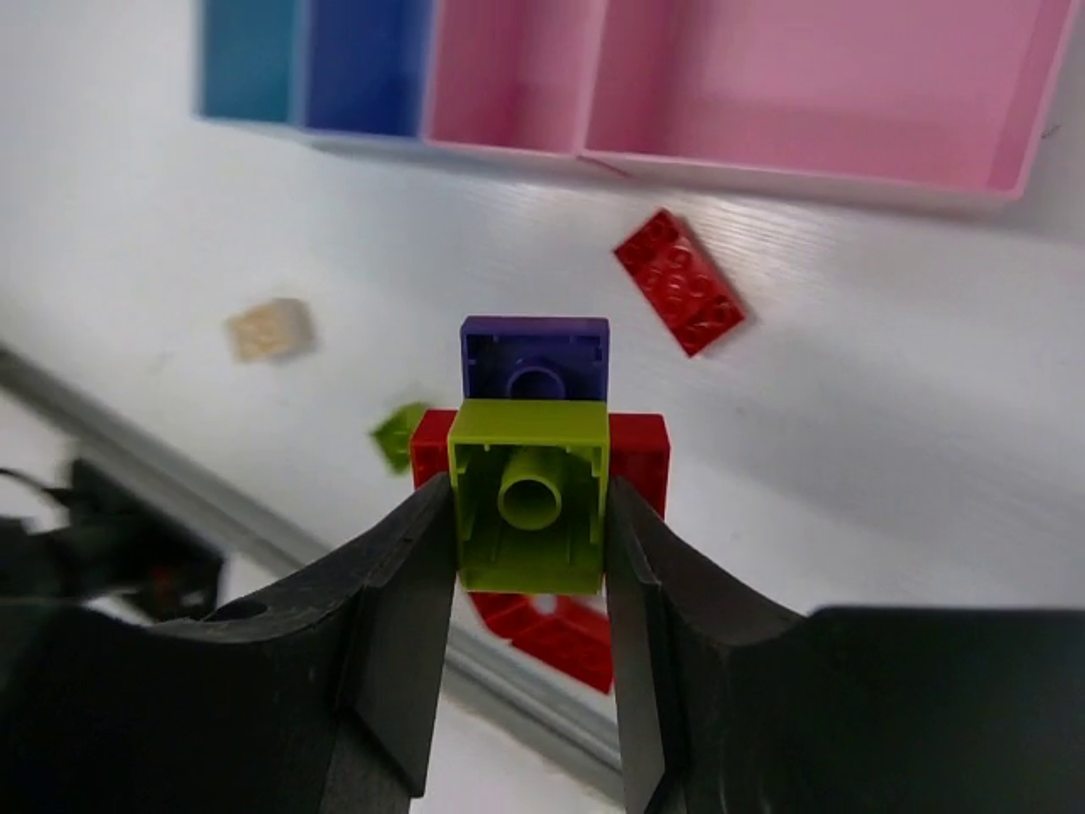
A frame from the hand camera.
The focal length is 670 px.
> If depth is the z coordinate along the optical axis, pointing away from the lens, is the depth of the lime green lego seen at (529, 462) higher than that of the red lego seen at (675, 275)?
no
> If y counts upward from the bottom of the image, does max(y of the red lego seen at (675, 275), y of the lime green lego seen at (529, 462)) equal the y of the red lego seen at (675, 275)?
yes
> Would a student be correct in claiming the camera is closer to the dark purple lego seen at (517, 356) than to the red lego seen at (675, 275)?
yes
